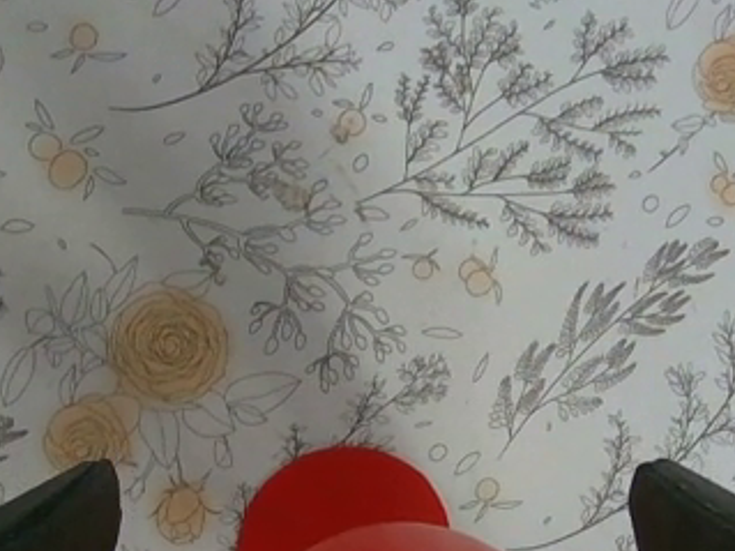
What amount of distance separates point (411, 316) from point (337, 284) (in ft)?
0.09

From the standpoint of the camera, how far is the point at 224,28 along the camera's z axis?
30.5 cm

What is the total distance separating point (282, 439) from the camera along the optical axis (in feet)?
1.00

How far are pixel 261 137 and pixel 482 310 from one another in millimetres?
95

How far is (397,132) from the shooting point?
0.31 m

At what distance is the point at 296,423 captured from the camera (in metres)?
0.30

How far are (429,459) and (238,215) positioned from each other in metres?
0.11

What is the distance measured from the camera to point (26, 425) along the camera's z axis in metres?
0.29

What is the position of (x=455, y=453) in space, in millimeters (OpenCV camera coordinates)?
(31, 63, 313)

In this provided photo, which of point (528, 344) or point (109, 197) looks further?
point (528, 344)

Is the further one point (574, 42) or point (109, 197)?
point (574, 42)

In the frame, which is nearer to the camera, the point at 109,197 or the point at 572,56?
the point at 109,197

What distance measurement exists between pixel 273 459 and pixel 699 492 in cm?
19.9

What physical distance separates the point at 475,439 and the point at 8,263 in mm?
167

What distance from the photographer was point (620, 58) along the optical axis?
32.5cm

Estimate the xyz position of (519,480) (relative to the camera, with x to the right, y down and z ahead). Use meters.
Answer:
(0.054, 0.073, 0.316)

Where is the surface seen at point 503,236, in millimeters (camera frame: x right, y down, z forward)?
(47, -13, 317)

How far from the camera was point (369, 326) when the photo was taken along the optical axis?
0.31m

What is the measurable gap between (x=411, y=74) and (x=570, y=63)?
5.7cm

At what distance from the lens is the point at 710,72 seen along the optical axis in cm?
33.1

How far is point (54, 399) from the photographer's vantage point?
0.29 metres
